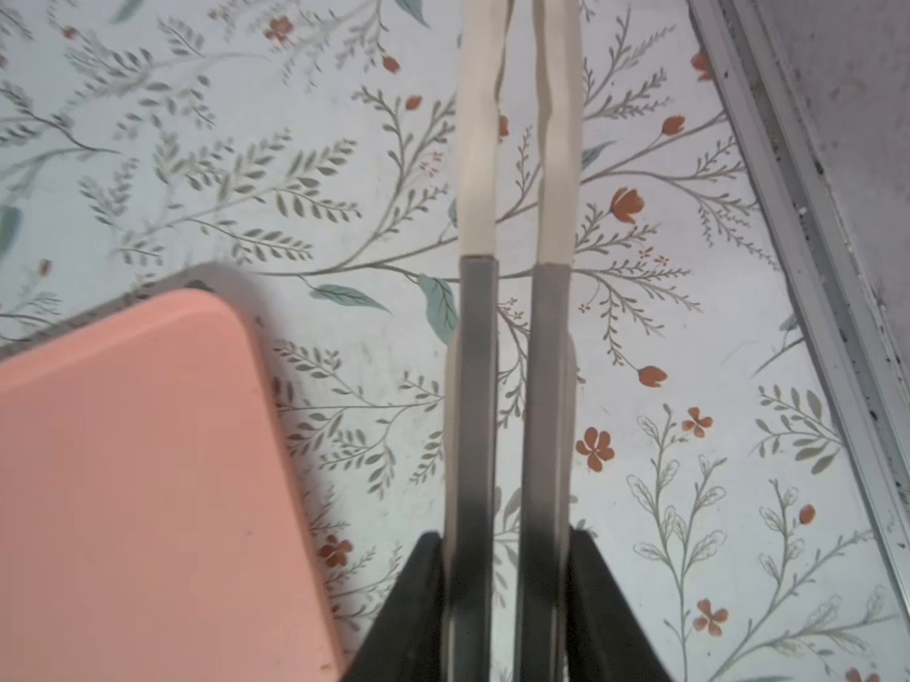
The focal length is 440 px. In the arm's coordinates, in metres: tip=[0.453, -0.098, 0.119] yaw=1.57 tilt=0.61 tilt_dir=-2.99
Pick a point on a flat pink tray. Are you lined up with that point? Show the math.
Flat pink tray: at (89, 481)
Spot straight below the gripper: (501, 555)
Error right in the picture: about -0.213 m
Error up in the picture: about -0.011 m (as if seen from straight overhead; perspective puts the point's pixel above the landing spot)
Picture right, in the arm's axes = (cos(yaw), sin(yaw)) = (cos(1.57), sin(1.57)) = (0.001, 1.000)
Picture up, in the arm's axes = (-sin(yaw), cos(yaw)) = (-1.000, 0.001)
Move = error right * picture right + error up * picture up = -0.213 * (0.001, 1.000) + (-0.011) * (-1.000, 0.001) = (0.011, -0.213) m
New position = tip + move = (0.453, -0.098) + (0.011, -0.213) = (0.464, -0.311) m
Length of the move = sqrt(0.011^2 + (-0.213)^2) = 0.213 m
Lined up (within 0.02 m)? 0.213 >= 0.02, so no
